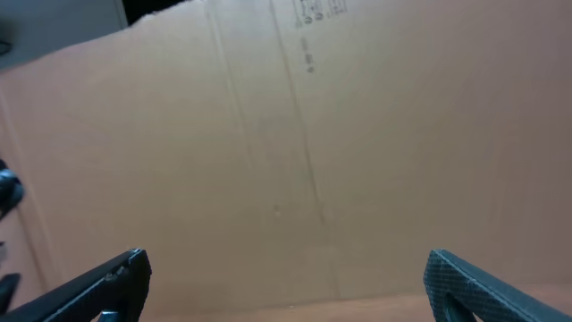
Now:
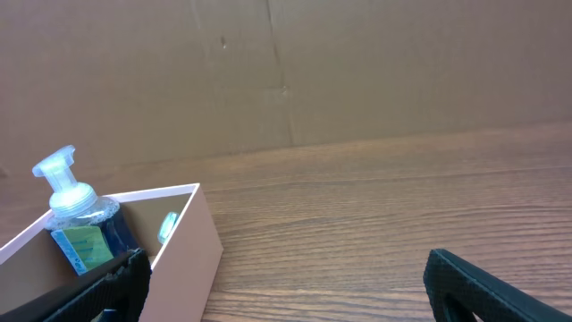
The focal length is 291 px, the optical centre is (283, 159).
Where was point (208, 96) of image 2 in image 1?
[263, 252]
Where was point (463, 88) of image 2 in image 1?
[498, 248]
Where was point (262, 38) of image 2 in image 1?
[309, 206]
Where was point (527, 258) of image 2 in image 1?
out of view
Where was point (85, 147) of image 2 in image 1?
[150, 294]
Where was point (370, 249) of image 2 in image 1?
out of view
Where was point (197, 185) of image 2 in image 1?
out of view
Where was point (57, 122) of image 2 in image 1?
hidden
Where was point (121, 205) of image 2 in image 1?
out of view
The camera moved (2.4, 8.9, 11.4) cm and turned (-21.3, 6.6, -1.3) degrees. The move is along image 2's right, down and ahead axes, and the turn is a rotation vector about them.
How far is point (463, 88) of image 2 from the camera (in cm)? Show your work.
In image 1: (498, 248)
Lens distortion: small
Corrected for the turn = (498, 248) rotated by (21.3, -6.6, 1.3) degrees = (442, 139)
Shift in y = 139 - 88 = 51 px
Pixels from centre = 139 - 159 = -20 px
Depth = (focal length * move down - pixels from centre * move ahead) / shift = (291 * 8.9 - (-20) * 11.4) / 51 = (2589.9 - (-228)) / 51 = 2817.9 / 51 = 55.3 cm
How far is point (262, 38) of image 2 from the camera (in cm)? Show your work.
In image 1: (309, 206)
Lens distortion: small
Corrected for the turn = (309, 206) rotated by (21.3, -6.6, 1.3) degrees = (275, 97)
Shift in y = 97 - 38 = 59 px
Pixels from centre = 97 - 159 = -62 px
Depth = (focal length * move down - pixels from centre * move ahead) / shift = (291 * 8.9 - (-62) * 11.4) / 59 = (2589.9 - (-706.8)) / 59 = 3296.7 / 59 = 55.9 cm
